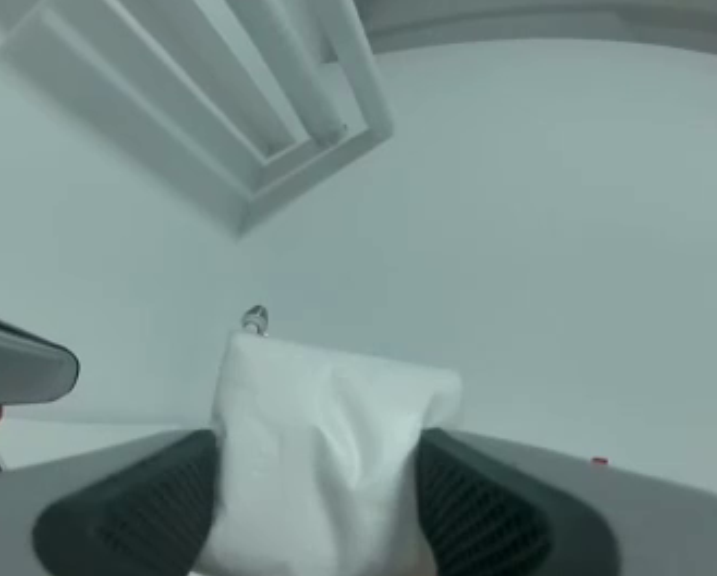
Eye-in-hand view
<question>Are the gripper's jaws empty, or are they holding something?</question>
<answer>The gripper's jaws are holding an object.</answer>
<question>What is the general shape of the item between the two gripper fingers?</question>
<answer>The item is roughly rectangular.</answer>
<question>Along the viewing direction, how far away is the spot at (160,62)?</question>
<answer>Around 76.4 centimetres.</answer>
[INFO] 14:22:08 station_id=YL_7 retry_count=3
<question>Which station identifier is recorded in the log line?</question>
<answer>The recorded station identifier is YL_7.</answer>
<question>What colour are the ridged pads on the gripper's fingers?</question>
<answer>Black or very dark grey</answer>
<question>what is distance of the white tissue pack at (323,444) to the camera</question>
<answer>Around 9.5 centimetres.</answer>
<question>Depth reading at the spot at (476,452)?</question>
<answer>Around 7.9 centimetres.</answer>
